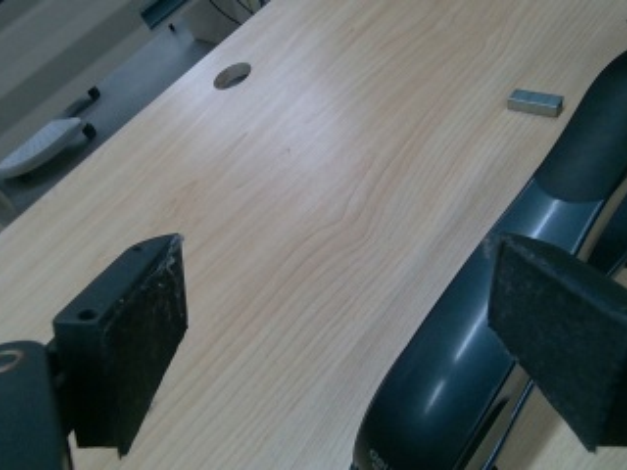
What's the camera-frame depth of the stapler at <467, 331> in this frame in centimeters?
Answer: 15 cm
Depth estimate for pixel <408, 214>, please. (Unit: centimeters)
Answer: 30 cm
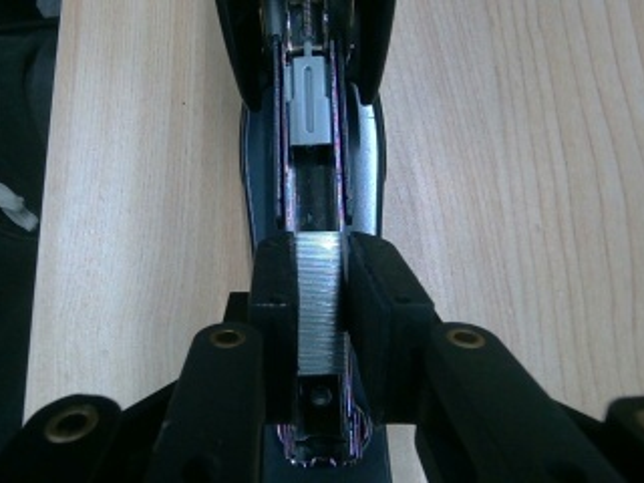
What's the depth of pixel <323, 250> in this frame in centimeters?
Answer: 10 cm
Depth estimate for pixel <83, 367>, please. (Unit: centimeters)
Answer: 15 cm
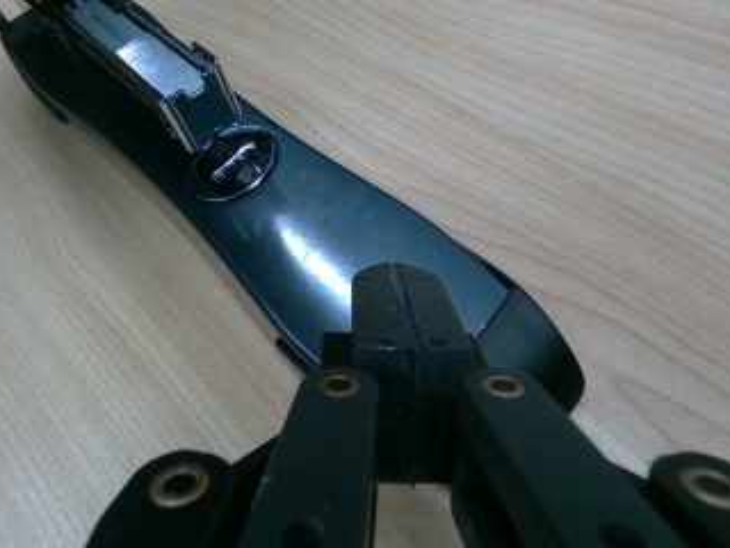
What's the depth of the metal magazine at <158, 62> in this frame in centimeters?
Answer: 13 cm
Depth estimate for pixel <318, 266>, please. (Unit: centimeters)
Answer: 13 cm
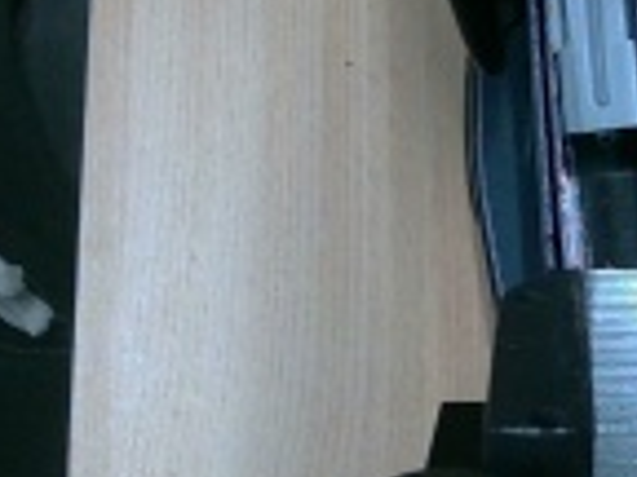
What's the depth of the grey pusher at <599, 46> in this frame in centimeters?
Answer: 15 cm
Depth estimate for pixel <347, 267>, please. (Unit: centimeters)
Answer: 19 cm
